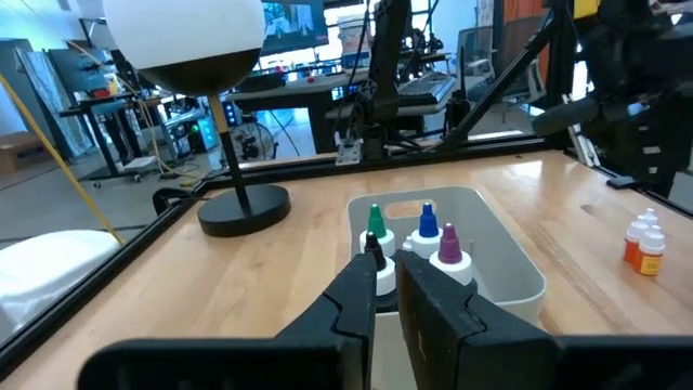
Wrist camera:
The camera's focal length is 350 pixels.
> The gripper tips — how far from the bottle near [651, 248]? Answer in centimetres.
35.8 cm.
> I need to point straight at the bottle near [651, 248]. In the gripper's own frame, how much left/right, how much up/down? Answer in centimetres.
Right 27.8 cm and down 10.3 cm.
